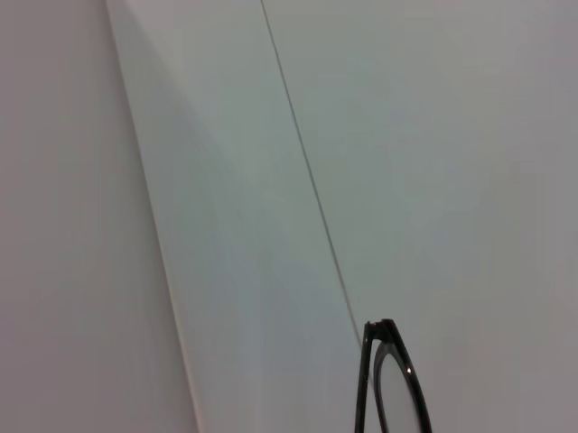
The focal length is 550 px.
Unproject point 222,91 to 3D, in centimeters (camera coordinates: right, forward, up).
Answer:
(-8.6, 64.8, 15.0)

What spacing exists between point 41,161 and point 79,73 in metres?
0.133

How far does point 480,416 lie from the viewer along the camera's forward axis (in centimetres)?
38.5

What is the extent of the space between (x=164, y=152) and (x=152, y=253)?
0.488 ft

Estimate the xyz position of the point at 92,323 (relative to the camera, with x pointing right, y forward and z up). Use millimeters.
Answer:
(-270, 734, -141)

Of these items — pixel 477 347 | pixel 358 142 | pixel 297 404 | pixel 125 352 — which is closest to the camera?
pixel 477 347

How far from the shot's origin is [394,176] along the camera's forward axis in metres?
0.448

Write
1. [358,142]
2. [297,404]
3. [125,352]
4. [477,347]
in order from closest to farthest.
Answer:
[477,347], [358,142], [297,404], [125,352]

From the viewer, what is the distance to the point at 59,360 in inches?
27.63

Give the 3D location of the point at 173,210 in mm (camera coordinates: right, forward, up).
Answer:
(-167, 755, 10)

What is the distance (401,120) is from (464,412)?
8.89 inches

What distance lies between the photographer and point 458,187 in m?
0.400

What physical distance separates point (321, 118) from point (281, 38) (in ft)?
0.361

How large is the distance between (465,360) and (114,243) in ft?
1.739

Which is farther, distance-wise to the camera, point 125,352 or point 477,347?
point 125,352

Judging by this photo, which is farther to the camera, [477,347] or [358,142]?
[358,142]

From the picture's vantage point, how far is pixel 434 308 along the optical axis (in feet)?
1.367

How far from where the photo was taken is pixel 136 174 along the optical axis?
31.35 inches

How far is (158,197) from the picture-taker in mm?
777

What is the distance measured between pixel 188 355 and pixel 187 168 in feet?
0.866

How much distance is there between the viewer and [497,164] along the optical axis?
37.7 centimetres

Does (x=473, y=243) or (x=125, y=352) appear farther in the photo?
(x=125, y=352)

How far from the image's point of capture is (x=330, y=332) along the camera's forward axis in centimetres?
57.2
